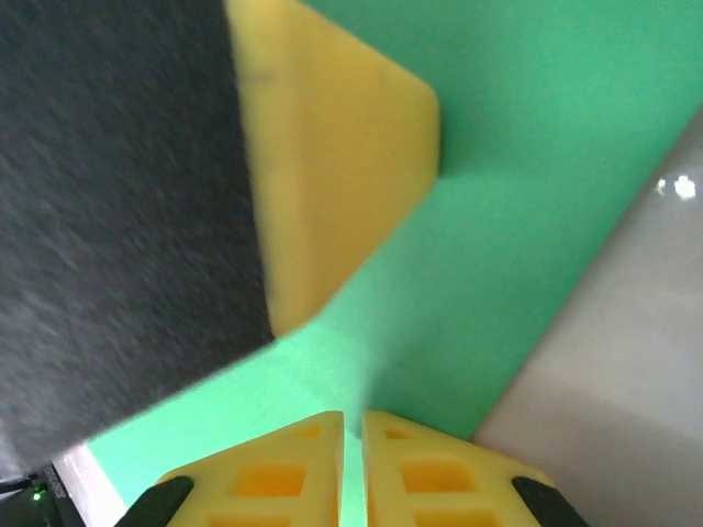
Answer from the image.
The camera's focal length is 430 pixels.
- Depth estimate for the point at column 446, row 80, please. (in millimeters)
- 66 millimeters
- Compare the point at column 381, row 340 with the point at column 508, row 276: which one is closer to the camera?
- the point at column 508, row 276
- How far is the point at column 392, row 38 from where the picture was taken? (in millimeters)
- 71 millimeters
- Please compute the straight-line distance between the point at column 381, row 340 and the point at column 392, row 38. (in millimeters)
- 55 millimeters
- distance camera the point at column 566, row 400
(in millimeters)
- 64 millimeters
